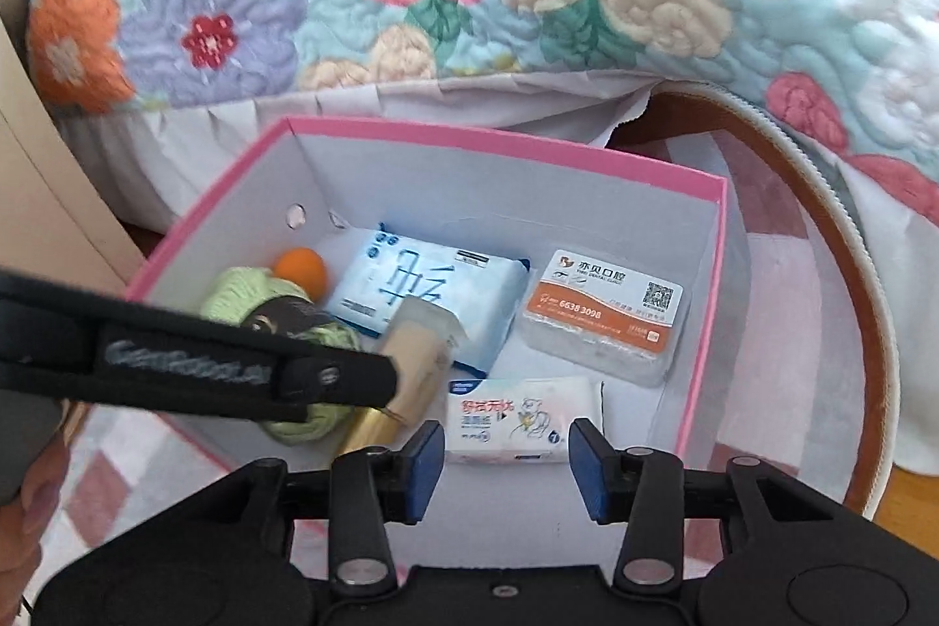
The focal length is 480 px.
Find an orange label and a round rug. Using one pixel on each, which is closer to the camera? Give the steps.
Orange label: pixel (602, 313), depth: about 25.6 cm
Round rug: pixel (862, 327), depth: about 19.5 cm
Depths: 19.5 < 25.6
Closer to the camera: round rug
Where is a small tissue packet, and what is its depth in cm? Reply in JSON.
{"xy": [518, 421], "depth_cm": 24.2}
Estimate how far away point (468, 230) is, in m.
0.310
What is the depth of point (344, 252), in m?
0.347
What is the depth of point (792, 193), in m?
0.206
